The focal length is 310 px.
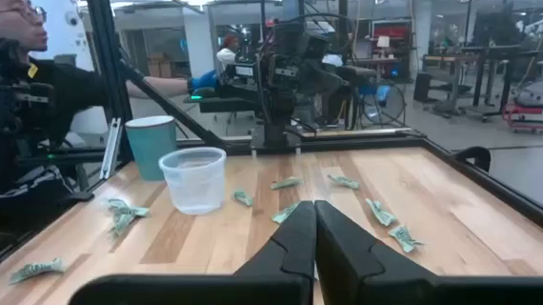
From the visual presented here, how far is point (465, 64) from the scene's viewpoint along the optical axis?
3.741 meters

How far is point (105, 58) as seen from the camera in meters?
0.701

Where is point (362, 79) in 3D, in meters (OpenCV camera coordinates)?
(0.195, -0.156, 0.657)

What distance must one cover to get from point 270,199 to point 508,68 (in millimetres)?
4296

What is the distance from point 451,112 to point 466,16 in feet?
3.922

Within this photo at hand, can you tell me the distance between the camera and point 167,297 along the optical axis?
0.036m

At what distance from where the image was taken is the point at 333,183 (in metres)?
0.578

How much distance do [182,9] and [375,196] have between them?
428.0cm

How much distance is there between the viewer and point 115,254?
1.350ft

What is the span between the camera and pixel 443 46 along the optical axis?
383.7 centimetres

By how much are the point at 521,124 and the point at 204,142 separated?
3881 mm

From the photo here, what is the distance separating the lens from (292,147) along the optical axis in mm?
747

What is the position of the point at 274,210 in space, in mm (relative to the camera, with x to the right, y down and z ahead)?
(6, 93, 498)

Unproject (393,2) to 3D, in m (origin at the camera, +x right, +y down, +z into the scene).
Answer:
(1.615, -1.977, 4.033)

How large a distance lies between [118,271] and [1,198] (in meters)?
0.344

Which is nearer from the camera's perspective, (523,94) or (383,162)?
(383,162)

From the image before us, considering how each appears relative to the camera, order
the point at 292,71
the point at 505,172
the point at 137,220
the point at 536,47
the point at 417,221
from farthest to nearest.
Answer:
the point at 536,47 > the point at 505,172 > the point at 292,71 > the point at 137,220 > the point at 417,221

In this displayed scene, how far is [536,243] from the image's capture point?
0.371 meters

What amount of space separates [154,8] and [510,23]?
4360mm

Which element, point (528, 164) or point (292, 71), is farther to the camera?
point (528, 164)

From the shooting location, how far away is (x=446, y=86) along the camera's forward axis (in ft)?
12.649

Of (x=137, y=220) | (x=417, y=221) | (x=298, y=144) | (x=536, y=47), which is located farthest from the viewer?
(x=536, y=47)
